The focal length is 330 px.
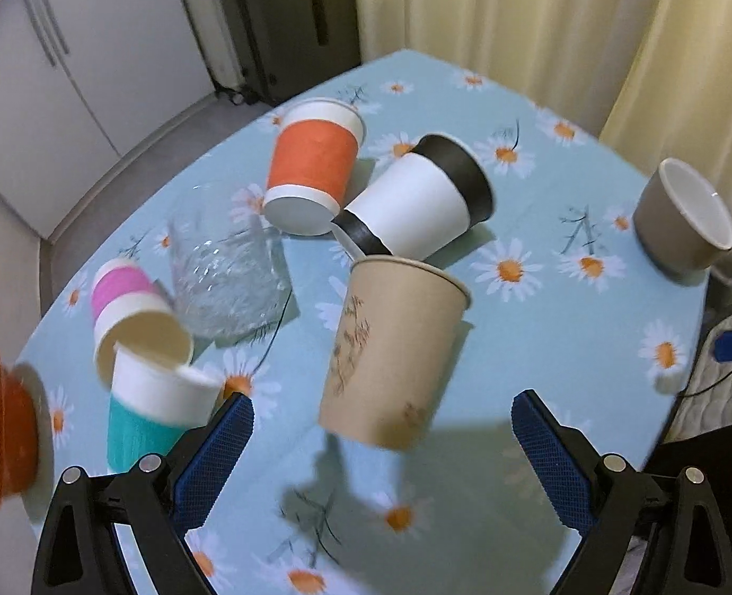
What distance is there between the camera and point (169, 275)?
0.247m

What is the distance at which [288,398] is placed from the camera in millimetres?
196

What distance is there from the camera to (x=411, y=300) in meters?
0.150

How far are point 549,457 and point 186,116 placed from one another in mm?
1594

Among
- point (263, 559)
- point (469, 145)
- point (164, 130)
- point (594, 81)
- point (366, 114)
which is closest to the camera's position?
point (263, 559)

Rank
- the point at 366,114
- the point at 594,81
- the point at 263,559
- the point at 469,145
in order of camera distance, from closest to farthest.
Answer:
the point at 263,559 → the point at 469,145 → the point at 366,114 → the point at 594,81

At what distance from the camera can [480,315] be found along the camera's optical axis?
0.208 metres

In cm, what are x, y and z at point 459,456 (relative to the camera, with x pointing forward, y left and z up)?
(17.2, -5.4, -9.4)

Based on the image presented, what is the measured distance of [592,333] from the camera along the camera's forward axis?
19.3 cm

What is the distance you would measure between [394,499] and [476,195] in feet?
0.616

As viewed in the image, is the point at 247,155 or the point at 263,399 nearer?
the point at 263,399

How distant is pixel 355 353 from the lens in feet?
0.490

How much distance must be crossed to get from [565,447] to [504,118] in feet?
1.138

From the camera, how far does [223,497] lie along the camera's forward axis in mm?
170

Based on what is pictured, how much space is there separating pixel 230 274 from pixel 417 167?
0.126 m

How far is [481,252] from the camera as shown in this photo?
0.229 metres

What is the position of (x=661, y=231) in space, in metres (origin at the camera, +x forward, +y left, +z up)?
(0.183, -0.240, 0.057)

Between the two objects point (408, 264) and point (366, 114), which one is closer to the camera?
point (408, 264)

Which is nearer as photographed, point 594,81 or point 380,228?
point 380,228

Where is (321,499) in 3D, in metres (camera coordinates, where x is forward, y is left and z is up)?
(0.167, 0.028, -0.120)

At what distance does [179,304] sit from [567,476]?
201mm

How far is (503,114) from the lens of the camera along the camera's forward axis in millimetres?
305

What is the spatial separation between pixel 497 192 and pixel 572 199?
7.6 centimetres
